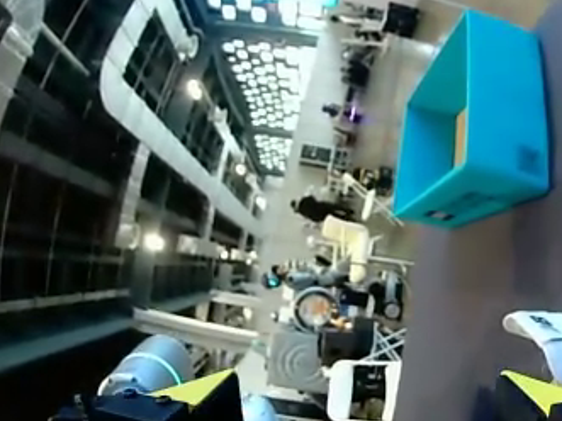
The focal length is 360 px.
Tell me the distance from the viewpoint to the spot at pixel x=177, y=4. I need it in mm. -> ~5700 mm
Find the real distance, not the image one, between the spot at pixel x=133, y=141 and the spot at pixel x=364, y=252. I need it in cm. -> ~472.7 cm
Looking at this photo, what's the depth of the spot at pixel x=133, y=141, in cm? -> ~585.9 cm
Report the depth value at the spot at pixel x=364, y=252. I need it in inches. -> ~113.6 in
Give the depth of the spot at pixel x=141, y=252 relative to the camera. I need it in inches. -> ~259.0 in
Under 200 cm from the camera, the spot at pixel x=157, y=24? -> no
